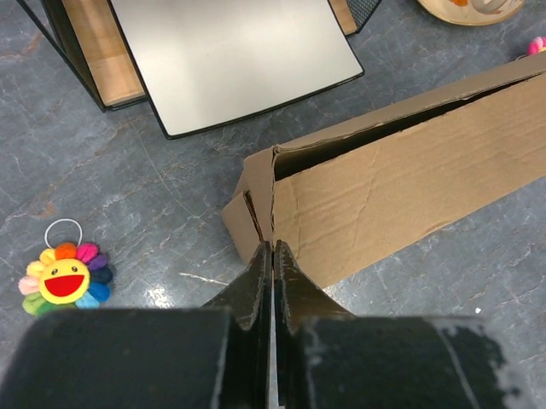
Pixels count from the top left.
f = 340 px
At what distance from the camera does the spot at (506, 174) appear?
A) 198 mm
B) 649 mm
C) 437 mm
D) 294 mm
A) 198 mm
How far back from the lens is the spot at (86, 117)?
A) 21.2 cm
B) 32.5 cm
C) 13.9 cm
B) 32.5 cm
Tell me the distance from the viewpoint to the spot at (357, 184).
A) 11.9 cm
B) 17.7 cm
B) 17.7 cm
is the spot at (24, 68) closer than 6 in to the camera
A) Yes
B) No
B) No
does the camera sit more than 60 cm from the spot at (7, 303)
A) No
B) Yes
A) No
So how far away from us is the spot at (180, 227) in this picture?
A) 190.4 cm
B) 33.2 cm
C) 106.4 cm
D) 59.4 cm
B) 33.2 cm
